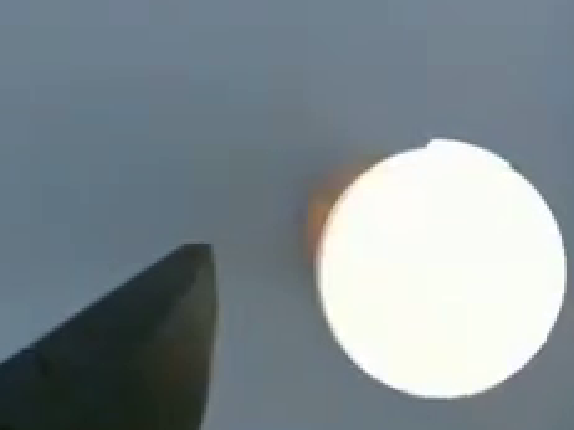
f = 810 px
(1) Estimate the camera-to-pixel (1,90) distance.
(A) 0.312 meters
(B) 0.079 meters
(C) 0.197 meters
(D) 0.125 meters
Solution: (C) 0.197 meters
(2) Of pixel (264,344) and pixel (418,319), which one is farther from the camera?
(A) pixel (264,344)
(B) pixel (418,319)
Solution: (A) pixel (264,344)
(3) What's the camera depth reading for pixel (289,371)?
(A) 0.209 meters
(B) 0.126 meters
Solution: (A) 0.209 meters
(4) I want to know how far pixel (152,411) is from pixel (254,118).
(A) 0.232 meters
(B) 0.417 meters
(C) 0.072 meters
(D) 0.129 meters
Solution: (D) 0.129 meters
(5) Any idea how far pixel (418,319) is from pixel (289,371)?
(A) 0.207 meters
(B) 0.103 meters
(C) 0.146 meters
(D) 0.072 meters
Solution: (D) 0.072 meters
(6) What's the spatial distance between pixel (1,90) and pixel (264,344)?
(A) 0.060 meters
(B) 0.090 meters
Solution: (B) 0.090 meters
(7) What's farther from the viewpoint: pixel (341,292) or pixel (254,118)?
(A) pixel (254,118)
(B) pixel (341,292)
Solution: (A) pixel (254,118)
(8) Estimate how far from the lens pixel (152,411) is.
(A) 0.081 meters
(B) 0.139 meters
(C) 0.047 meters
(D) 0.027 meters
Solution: (A) 0.081 meters
